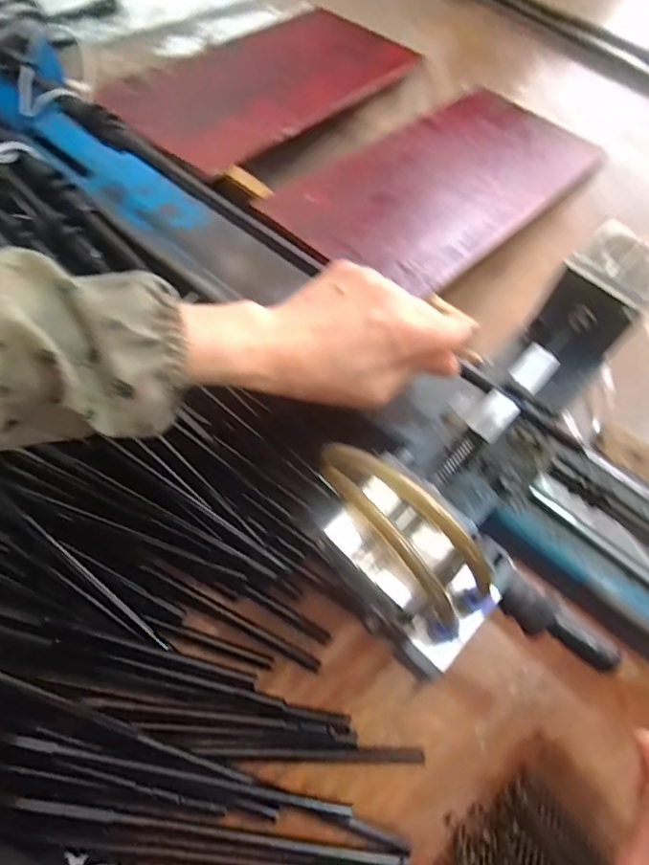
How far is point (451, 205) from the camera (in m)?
0.495
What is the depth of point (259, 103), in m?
0.569
